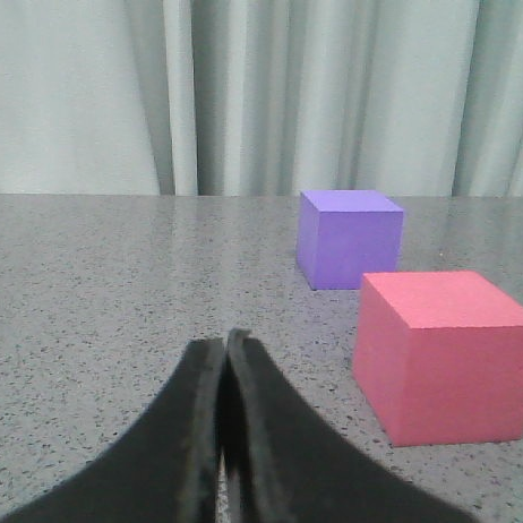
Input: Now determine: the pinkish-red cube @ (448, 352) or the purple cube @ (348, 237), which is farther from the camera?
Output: Comparing the purple cube @ (348, 237) and the pinkish-red cube @ (448, 352), the more distant object is the purple cube.
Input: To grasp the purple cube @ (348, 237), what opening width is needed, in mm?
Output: From the image, the width of the purple cube @ (348, 237) is estimated at 78 millimeters.
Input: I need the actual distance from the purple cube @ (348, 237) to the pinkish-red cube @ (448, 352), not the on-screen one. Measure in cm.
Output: The distance from the purple cube @ (348, 237) to the pinkish-red cube @ (448, 352) is 16.7 centimeters.
